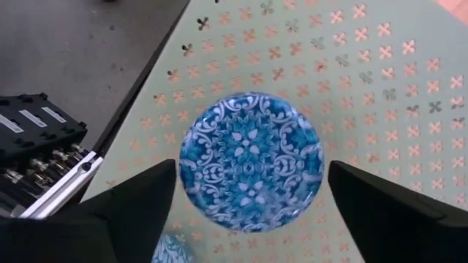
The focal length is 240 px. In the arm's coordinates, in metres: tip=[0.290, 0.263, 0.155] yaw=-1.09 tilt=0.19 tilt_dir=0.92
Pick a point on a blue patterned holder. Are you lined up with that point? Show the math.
Blue patterned holder: at (249, 161)
Going straight down, the gripper lands at: (256, 170)
Offset right in the picture ≈ -0.003 m
Offset up in the picture ≈ 0.008 m
Picture right, in the arm's axes = (cos(yaw), sin(yaw)) = (cos(-1.09), sin(-1.09)) = (0.462, -0.887)
Picture up, in the arm's axes = (-sin(yaw), cos(yaw)) = (0.887, 0.462)
Move = offset right · picture right + offset up · picture up = -0.003 · (0.462, -0.887) + 0.008 · (0.887, 0.462) = (0.006, 0.006) m
Target = tip + move = (0.290, 0.263) + (0.006, 0.006) = (0.296, 0.269) m
Distance to move = √(0.006² + 0.006²) = 0.008 m
Lined up (within 0.02 m)? 0.008 < 0.02, so yes
